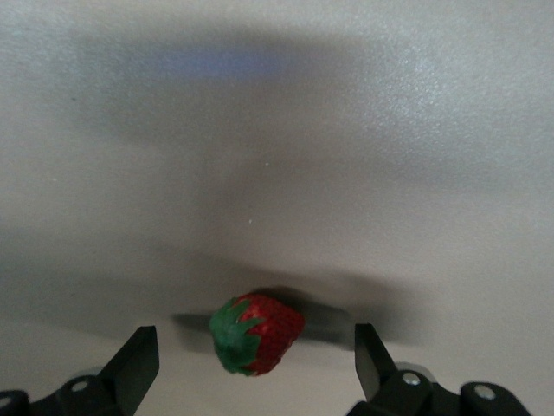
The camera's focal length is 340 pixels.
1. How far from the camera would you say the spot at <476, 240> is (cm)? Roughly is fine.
12 centimeters from the camera.
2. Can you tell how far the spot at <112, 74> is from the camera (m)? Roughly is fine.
It's roughly 0.11 meters from the lens.
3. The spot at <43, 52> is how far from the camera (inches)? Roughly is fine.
The spot at <43, 52> sits about 4 inches away.
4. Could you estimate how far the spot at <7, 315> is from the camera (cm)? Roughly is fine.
It's about 15 centimeters away.
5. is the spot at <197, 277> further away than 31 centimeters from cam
no
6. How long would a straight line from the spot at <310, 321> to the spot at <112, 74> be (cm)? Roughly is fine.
12 centimeters
